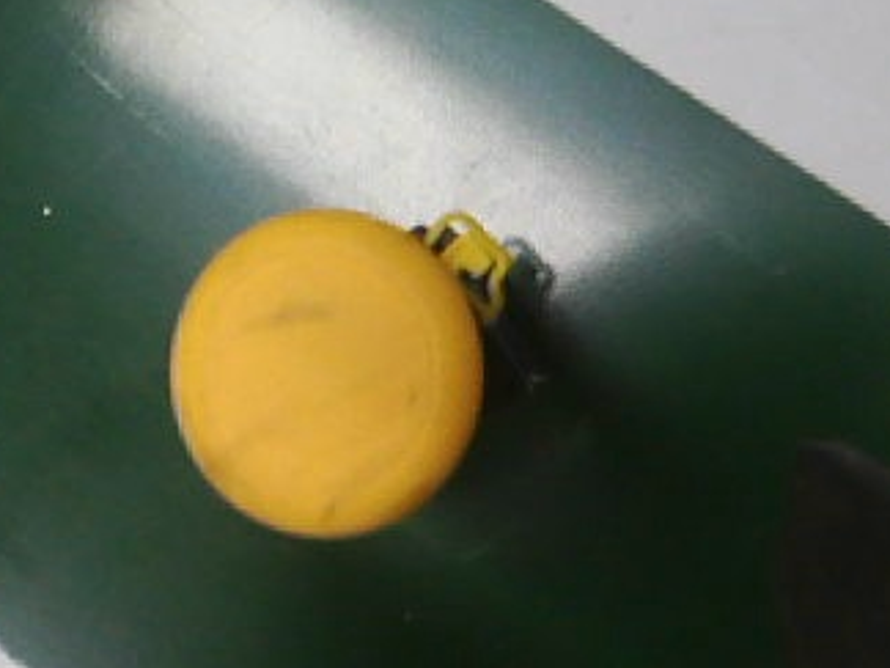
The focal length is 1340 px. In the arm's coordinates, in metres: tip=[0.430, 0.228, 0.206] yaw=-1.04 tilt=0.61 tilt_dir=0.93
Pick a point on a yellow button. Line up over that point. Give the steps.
Yellow button: pixel (328, 355)
Spot straight below the gripper: (498, 516)
Gap right in the picture ≈ -0.008 m
Gap up in the picture ≈ 0.021 m
Picture right, in the arm's axes = (cos(yaw), sin(yaw)) = (cos(-1.04), sin(-1.04)) = (0.506, -0.862)
Picture up, in the arm's axes = (-sin(yaw), cos(yaw)) = (0.862, 0.506)
Move = gap right · picture right + gap up · picture up = -0.008 · (0.506, -0.862) + 0.021 · (0.862, 0.506) = (0.014, 0.018) m
Goal = tip + move = (0.430, 0.228) + (0.014, 0.018) = (0.444, 0.246) m
Length of the move = √(0.014² + 0.018²) = 0.023 m
Already lined up (within 0.02 m)? 0.023 ≥ 0.02, so no
